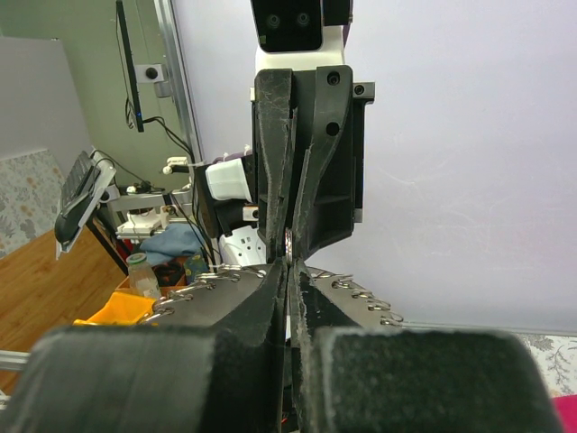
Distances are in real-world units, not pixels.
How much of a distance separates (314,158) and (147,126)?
2638 mm

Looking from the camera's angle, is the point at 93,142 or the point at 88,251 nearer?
the point at 88,251

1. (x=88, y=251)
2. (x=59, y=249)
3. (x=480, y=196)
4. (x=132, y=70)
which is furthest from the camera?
(x=88, y=251)

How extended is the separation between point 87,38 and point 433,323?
271.8 centimetres

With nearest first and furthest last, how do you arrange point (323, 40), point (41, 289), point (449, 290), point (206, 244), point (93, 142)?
point (323, 40)
point (449, 290)
point (206, 244)
point (41, 289)
point (93, 142)

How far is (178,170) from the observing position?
77.26 inches

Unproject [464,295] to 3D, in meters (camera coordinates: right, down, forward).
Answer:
(0.394, 0.170, 0.799)

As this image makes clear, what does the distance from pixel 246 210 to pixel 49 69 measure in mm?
2487

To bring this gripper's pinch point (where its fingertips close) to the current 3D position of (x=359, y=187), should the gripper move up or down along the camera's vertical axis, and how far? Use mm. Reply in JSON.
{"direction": "up", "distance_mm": 40}

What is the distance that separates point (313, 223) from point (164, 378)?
162mm

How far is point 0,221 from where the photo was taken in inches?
70.88

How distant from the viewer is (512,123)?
25.46 inches

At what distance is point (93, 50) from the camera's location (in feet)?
7.796

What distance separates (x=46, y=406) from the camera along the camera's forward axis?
3.0 centimetres

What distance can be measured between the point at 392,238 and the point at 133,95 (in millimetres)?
588

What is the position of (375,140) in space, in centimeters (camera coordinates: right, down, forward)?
(17.0, -16.3, 71.6)

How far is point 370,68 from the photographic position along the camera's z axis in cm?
66.7

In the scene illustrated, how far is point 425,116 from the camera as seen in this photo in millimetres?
677

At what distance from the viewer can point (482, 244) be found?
746 mm

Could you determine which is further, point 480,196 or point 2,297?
point 2,297

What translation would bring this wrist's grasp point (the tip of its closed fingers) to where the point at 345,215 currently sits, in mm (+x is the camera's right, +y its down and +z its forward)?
(34, -22, 69)

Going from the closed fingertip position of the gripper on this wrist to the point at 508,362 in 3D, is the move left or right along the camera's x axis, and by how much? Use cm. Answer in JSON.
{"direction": "right", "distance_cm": 2.1}

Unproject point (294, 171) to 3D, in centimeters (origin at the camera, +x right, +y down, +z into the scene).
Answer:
(0.1, -2.6, 18.7)

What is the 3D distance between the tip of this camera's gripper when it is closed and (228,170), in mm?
343

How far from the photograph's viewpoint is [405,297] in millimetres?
836

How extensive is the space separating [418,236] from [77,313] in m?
2.044

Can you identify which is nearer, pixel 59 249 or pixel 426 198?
pixel 59 249
